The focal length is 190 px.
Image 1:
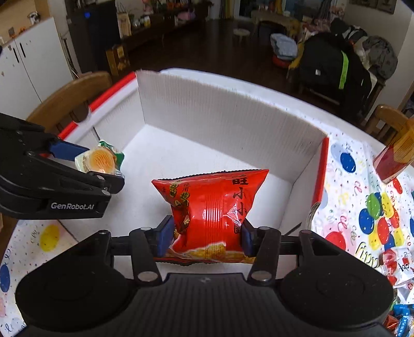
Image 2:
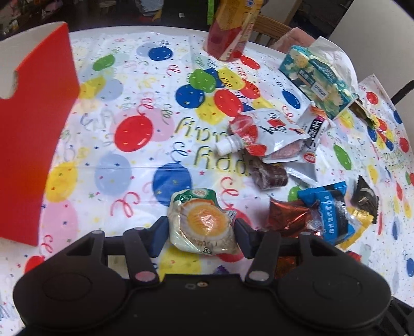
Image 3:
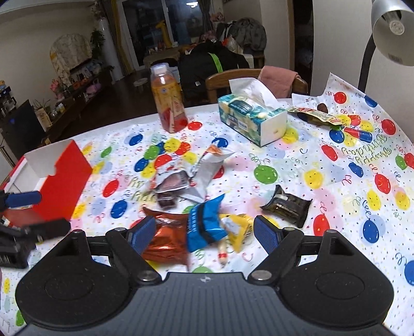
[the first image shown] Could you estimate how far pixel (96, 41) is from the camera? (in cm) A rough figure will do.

143 centimetres

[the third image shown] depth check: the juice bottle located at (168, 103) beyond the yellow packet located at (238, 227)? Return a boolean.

true

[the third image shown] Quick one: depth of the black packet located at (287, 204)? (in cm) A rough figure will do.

28 centimetres

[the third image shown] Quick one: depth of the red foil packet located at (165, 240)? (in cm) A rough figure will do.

26 centimetres

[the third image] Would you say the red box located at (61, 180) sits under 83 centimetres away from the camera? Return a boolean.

true

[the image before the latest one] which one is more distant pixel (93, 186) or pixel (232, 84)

pixel (232, 84)

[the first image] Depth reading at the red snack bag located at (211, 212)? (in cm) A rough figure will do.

12 centimetres

